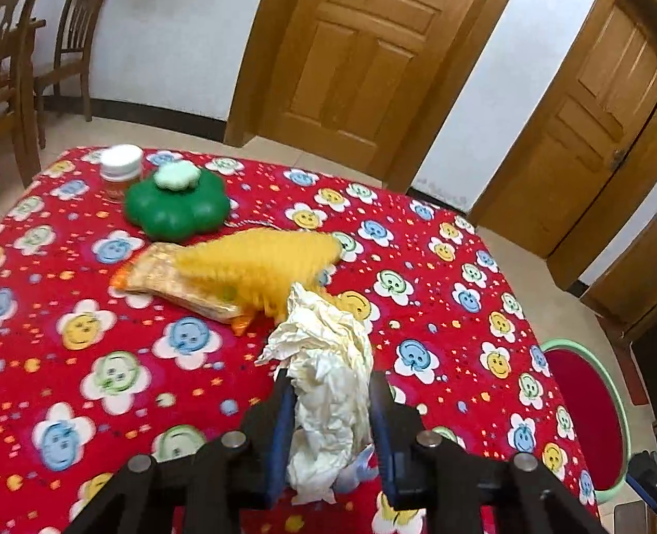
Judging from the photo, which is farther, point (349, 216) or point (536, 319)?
point (536, 319)

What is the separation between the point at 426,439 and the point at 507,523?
3.2cm

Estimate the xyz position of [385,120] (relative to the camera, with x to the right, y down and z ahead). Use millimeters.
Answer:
(289, -771, 1533)

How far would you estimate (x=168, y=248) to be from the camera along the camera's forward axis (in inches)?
7.95

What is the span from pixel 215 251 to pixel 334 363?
113mm

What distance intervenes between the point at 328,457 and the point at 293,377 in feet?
0.100

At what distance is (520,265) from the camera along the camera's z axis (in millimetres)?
1702

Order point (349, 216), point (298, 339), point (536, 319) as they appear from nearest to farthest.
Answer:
1. point (298, 339)
2. point (349, 216)
3. point (536, 319)

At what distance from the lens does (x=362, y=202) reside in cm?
35.9

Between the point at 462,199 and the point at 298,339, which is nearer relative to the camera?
the point at 298,339

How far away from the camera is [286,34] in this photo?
4.259 ft

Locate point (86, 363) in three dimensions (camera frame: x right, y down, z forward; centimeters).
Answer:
(-14.3, 5.2, 14.1)

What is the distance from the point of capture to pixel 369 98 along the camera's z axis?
146.9cm

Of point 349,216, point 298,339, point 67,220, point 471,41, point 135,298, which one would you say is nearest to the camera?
point 298,339

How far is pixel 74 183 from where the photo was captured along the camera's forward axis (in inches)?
9.50

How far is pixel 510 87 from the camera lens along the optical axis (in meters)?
1.104

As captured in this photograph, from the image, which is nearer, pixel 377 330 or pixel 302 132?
pixel 377 330

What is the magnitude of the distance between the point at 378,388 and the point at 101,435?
0.477ft

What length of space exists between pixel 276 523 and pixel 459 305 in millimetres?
242

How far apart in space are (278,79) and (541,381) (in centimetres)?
171.2

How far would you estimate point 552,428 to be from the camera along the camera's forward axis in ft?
0.680

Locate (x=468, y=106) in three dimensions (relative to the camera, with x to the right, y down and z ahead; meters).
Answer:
(0.620, -0.741, 1.219)

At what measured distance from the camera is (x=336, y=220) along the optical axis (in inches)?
12.45
